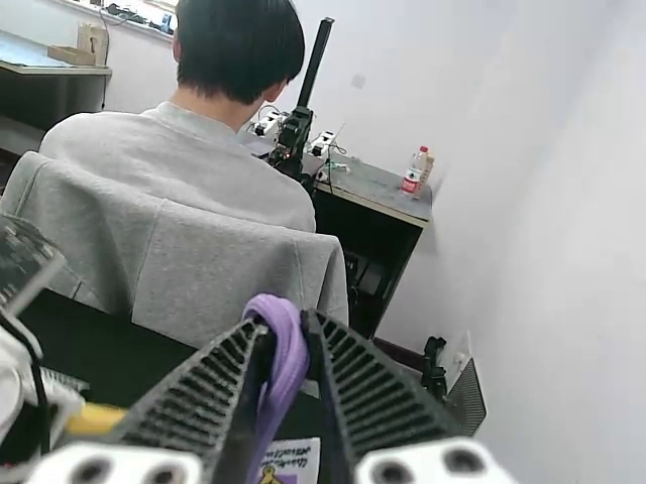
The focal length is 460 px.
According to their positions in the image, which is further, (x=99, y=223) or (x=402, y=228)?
(x=402, y=228)

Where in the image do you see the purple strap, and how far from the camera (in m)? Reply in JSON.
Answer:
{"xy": [284, 368], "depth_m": 0.126}

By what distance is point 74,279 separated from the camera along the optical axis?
658 millimetres

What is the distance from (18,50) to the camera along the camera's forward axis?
230.2 cm

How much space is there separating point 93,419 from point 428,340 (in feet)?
7.629

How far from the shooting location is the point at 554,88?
1.893 m

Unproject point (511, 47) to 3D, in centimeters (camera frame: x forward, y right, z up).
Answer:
(197.8, 84.3, 81.9)

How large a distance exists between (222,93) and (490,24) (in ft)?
5.824

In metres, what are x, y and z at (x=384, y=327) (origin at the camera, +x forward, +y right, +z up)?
(2.429, 0.362, -0.481)

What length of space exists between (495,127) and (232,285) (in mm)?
1767

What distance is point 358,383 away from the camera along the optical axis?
9.8cm

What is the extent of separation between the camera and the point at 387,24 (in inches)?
82.29

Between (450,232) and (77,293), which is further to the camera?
(450,232)

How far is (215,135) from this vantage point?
0.705m

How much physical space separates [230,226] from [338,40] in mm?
1764

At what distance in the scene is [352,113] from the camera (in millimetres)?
2250

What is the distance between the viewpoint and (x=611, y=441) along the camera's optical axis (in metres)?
0.866

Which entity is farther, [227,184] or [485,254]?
[485,254]
